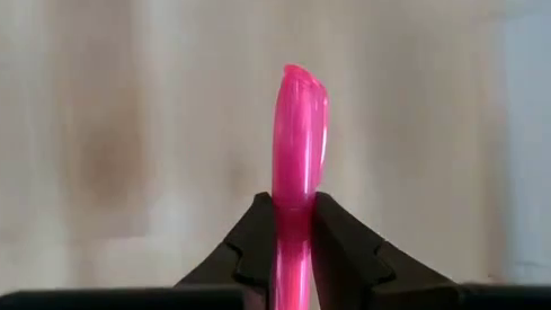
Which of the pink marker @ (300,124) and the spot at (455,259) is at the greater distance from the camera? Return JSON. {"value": "spot at (455,259)"}
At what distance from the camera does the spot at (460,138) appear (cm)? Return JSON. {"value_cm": 19.0}
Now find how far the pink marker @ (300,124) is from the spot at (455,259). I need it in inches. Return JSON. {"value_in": 6.0}
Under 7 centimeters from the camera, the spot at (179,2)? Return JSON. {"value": false}
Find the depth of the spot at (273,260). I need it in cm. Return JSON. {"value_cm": 7.1}
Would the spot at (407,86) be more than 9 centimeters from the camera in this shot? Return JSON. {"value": true}
